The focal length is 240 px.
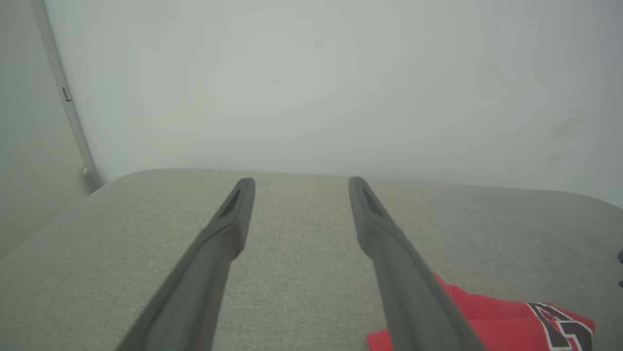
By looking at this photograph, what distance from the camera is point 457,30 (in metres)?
0.556

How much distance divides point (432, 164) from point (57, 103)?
40.60 inches

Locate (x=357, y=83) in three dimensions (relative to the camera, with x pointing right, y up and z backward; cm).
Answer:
(11.7, 21.2, -60.8)

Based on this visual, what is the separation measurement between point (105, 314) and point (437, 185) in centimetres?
53.9

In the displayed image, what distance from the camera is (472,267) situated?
286mm

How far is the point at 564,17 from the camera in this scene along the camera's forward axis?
53.8 cm

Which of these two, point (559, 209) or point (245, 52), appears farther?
point (245, 52)

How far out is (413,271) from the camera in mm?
63

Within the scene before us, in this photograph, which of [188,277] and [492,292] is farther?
[492,292]

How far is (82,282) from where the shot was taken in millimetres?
238

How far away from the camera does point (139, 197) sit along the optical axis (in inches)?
15.08

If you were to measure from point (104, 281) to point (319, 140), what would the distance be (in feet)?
1.746

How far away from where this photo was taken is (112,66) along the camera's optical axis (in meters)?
0.587

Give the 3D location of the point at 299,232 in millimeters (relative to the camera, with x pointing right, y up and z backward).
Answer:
(-16, -90, -325)

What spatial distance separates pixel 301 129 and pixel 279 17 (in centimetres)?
27.1

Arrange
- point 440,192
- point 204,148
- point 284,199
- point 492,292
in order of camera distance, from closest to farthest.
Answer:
point 492,292 < point 284,199 < point 440,192 < point 204,148

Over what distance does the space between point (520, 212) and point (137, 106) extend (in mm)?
901

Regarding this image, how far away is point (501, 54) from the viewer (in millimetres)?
578

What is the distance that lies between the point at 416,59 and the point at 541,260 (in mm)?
482

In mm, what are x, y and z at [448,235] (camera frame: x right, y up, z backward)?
(197, -98, -337)

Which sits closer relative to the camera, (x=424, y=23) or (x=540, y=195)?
(x=540, y=195)

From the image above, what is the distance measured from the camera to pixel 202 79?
0.604 meters

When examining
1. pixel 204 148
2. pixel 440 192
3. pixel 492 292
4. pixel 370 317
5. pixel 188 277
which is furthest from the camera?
pixel 204 148
